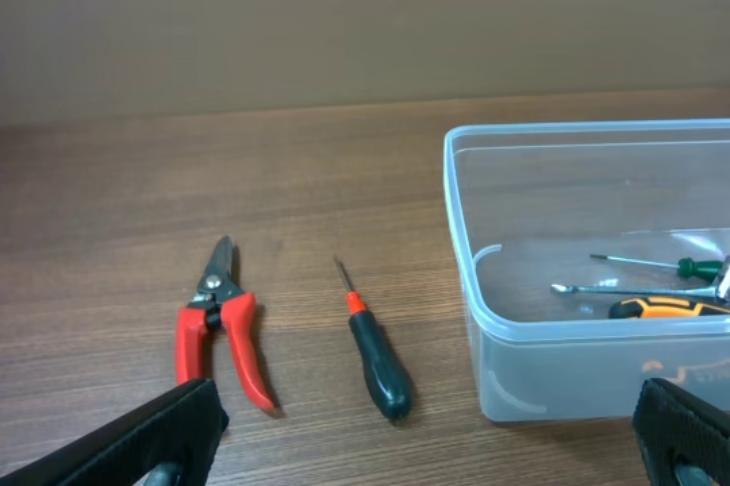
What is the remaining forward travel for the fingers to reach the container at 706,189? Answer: Roughly 264 millimetres
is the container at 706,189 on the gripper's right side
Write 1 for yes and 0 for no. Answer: 1
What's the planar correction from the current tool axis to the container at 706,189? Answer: 221 millimetres right, 43 millimetres down
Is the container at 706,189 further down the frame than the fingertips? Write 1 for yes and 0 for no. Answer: 0
